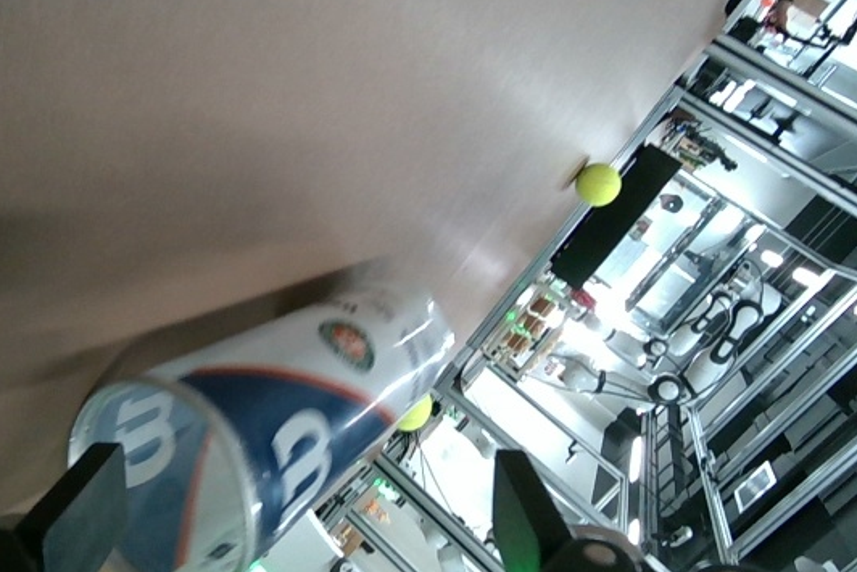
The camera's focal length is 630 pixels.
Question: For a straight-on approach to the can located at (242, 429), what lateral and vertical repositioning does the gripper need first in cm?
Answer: 2.3 left / 0.4 up

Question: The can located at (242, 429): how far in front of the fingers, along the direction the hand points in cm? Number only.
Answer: 2.7

